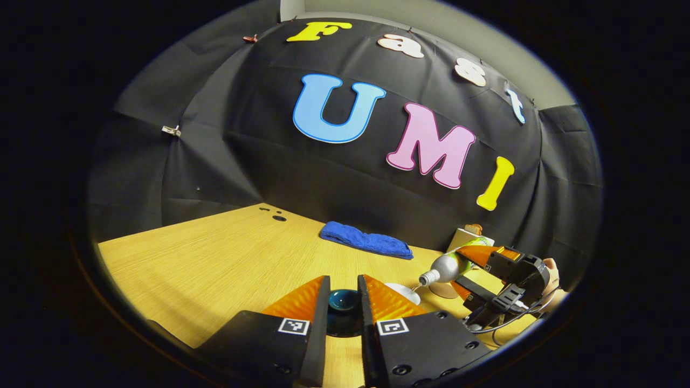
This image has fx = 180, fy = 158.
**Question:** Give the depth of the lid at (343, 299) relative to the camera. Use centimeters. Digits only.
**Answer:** 10.8

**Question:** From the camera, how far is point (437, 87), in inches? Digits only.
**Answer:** 23.0

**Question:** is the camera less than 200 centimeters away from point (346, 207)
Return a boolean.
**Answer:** true

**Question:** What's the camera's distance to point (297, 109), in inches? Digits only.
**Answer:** 23.7

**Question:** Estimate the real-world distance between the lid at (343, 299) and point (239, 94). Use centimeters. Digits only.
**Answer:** 88.9

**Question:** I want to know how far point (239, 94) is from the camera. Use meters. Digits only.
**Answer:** 0.528

